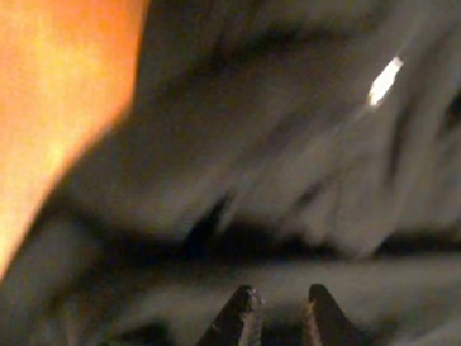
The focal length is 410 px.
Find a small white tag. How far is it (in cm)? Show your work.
Position in the image: (381, 85)
Opposite edges: (369, 104), (399, 59)
Apparent size = √((399 - 369)² + (104 - 59)²) = 54 px
Real size ≈ 3.4 cm
Depth = focal length × real size / apparent size = 410 × 3.4 / 54 = 25.8 cm
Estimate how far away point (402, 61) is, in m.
0.252
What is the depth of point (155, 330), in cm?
22.0
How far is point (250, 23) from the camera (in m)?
0.225
